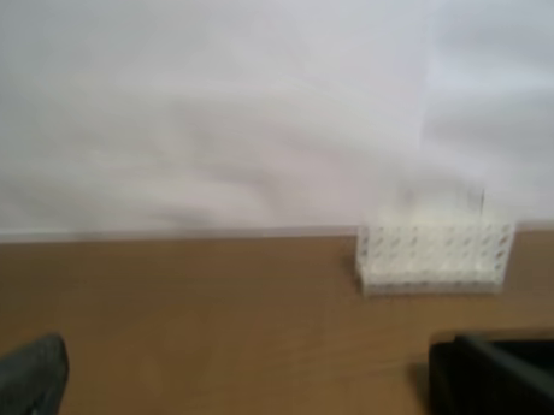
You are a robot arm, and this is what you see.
Q: How far is the white rack at (434, 254) from where the fingertips are?
a) 25.6 cm
b) 43.7 cm
c) 74.6 cm
d) 15.0 cm
A: b
